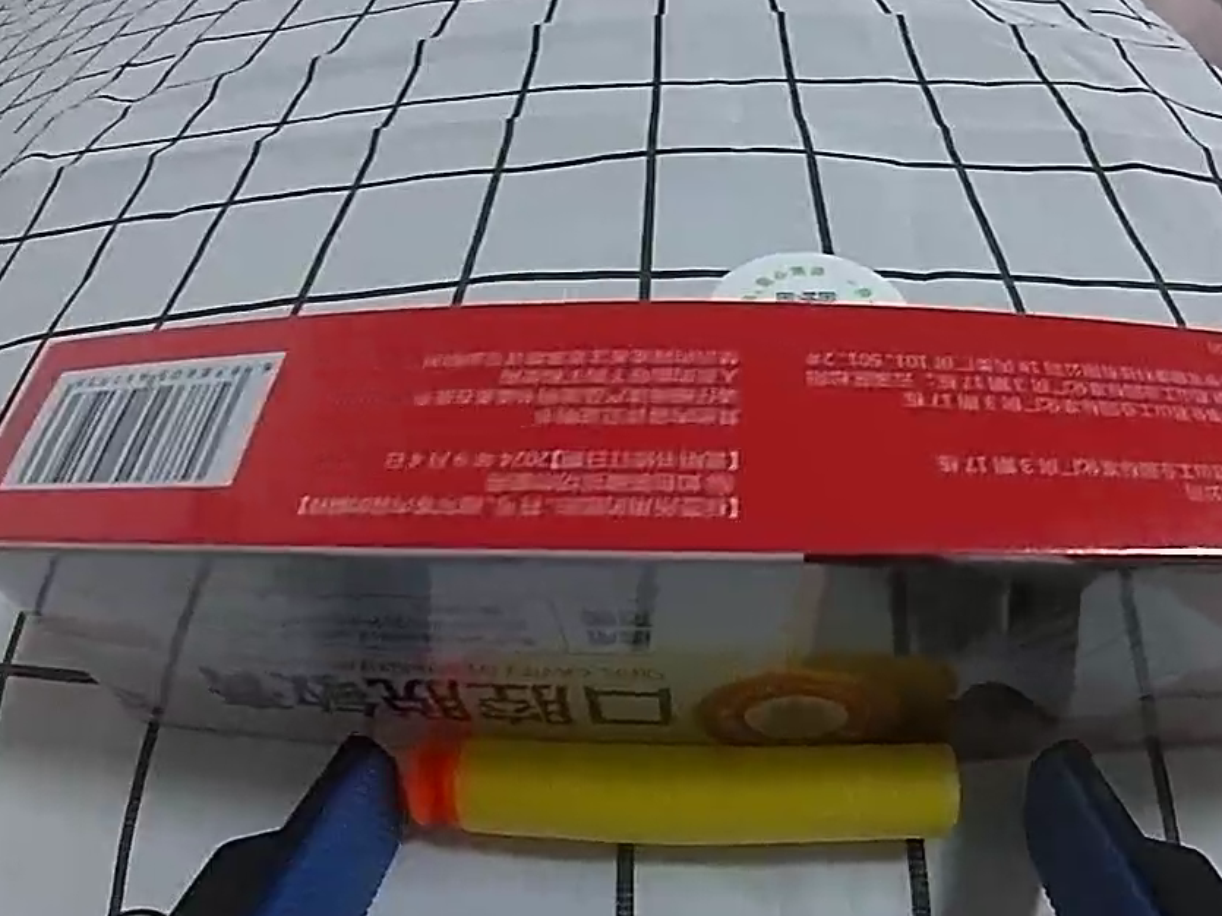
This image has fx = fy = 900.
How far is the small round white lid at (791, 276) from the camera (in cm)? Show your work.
Actual size ≈ 3.0 cm
Opposite edges: (723, 275), (883, 278)
Apparent size = √((883 - 723)² + (278 - 275)²) = 160 px
Depth = focal length · actual size / apparent size = 900 · 3.0 / 160 = 16.9 cm
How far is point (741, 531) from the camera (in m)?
0.08
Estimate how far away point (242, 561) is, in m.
0.08
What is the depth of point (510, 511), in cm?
8.2
